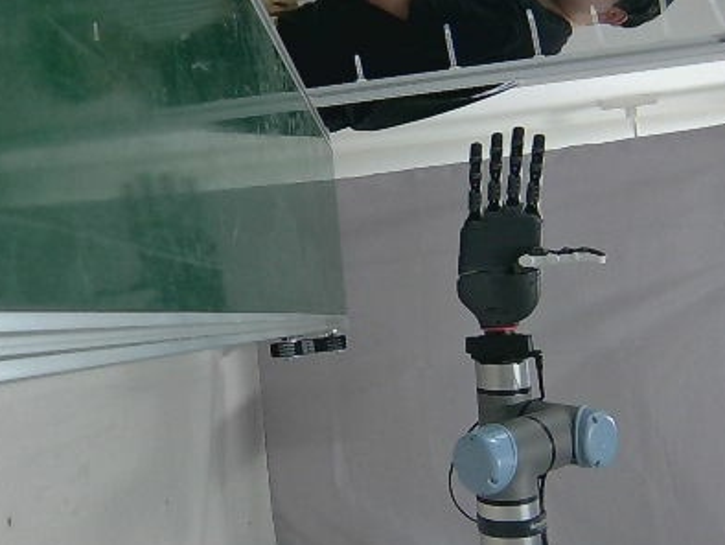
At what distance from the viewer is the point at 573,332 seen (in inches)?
59.56

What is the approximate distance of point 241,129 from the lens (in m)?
0.572

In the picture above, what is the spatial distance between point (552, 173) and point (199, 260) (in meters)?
1.199

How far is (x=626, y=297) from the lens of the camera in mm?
1503

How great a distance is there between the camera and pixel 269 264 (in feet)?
2.119

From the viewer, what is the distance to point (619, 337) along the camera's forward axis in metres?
1.503

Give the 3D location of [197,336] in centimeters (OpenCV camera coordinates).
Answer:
(-7.9, 3.0, 40.2)

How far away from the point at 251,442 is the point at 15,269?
126.1cm

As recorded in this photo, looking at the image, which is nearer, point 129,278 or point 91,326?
point 91,326

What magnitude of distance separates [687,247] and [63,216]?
1396 mm

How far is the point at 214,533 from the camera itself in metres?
1.139

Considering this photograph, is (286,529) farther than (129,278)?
Yes

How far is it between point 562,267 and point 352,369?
1.343ft

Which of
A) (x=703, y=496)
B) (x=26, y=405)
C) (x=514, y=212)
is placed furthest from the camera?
(x=703, y=496)

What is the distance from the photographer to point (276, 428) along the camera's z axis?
156.0 cm

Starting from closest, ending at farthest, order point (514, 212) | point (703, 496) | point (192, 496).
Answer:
1. point (192, 496)
2. point (514, 212)
3. point (703, 496)

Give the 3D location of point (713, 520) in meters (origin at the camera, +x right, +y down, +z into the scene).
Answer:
(0.582, 0.413, 1.481)

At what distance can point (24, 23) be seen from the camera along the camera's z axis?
0.235 meters

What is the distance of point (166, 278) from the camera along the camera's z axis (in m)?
0.355

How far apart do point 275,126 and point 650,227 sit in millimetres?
950

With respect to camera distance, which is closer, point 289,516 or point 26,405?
point 26,405

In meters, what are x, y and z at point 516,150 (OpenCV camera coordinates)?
(0.208, -0.167, 1.179)

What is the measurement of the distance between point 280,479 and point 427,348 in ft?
1.189
